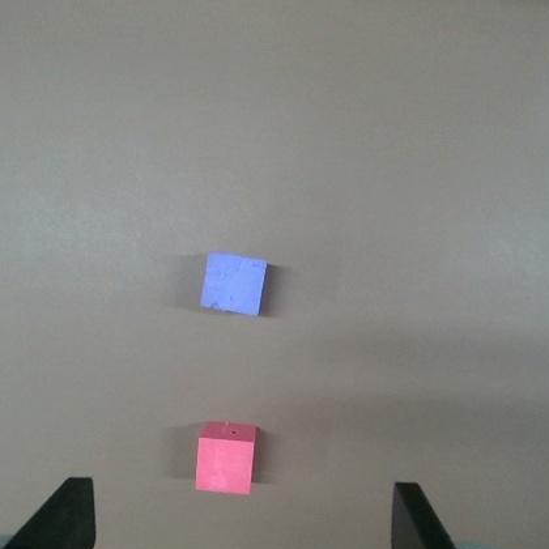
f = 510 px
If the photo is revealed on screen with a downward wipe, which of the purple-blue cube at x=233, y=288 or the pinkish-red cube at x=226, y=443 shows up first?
the purple-blue cube
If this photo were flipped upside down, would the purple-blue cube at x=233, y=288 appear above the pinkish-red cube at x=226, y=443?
no
